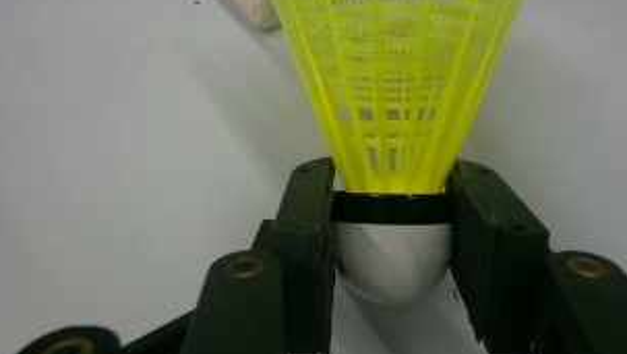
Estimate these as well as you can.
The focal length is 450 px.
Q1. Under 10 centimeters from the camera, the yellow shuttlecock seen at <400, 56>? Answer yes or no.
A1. yes

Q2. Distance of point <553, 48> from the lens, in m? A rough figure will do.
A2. 0.13 meters, roughly.

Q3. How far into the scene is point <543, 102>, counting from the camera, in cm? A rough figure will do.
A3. Its depth is about 13 centimeters.

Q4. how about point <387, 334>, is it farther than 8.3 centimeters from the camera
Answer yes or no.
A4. yes

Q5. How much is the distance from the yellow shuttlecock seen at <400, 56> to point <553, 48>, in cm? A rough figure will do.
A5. Estimated: 8 centimeters.

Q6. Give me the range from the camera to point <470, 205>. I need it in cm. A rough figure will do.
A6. The depth is 8 centimeters.

